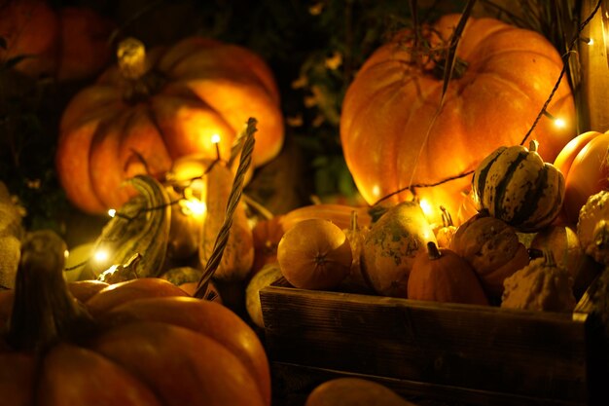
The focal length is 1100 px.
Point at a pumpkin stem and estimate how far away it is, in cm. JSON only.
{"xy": [43, 296], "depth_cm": 96.7}
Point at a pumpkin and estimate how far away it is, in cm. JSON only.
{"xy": [457, 120], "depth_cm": 140.0}
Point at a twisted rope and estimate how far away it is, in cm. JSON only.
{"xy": [230, 209], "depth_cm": 119.7}
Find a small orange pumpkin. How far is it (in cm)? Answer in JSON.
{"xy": [490, 250], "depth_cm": 112.7}
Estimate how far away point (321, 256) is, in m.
1.177
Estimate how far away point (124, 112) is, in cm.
172.8
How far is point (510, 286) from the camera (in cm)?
108.1
